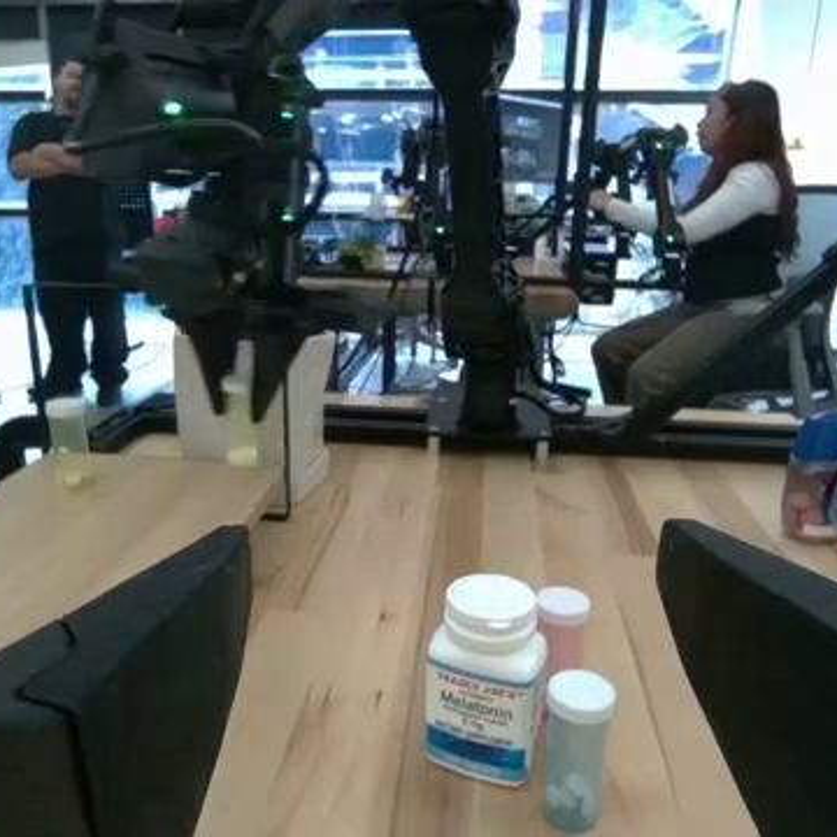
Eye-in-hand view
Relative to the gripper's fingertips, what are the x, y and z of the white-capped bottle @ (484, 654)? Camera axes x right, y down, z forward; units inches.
1.2, 3.0, 8.1

